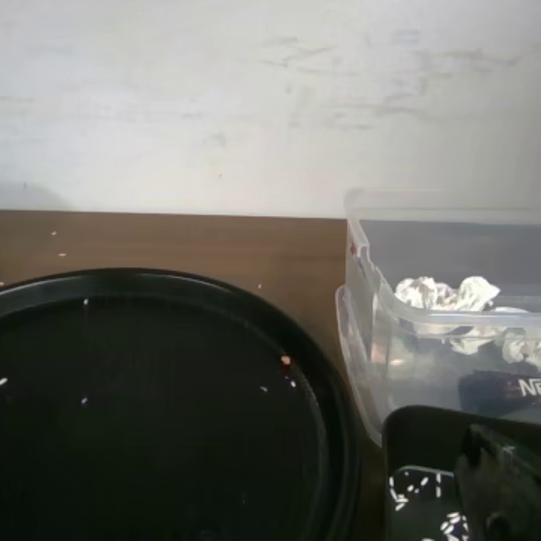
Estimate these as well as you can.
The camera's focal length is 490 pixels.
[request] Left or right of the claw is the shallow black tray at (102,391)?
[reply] Left.
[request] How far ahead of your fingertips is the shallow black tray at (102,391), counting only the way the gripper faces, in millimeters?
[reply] 209 millimeters.
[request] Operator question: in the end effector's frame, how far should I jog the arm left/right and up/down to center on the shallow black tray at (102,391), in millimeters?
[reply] Left: 86 millimeters, then down: 154 millimeters.
